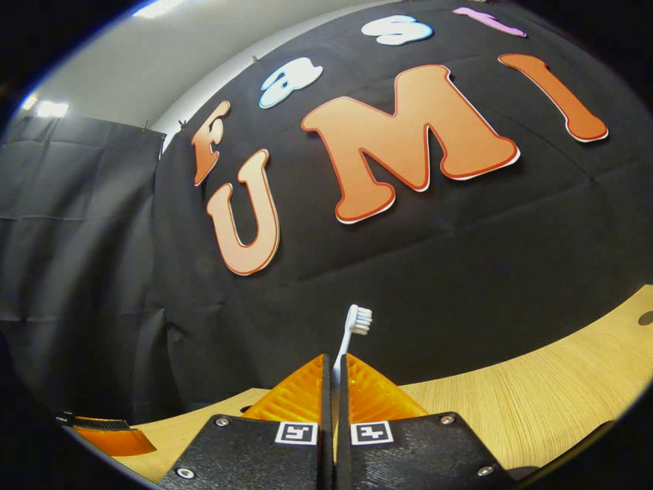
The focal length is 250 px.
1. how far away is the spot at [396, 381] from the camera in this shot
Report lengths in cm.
39.2 centimetres
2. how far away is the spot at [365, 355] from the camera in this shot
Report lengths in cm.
42.7 centimetres
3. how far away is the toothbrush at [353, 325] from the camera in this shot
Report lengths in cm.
14.8 centimetres
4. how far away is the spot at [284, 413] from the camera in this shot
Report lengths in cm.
7.7 centimetres
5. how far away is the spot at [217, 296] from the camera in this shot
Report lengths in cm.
65.2 centimetres
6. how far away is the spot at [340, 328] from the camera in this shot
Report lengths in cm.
45.4 centimetres
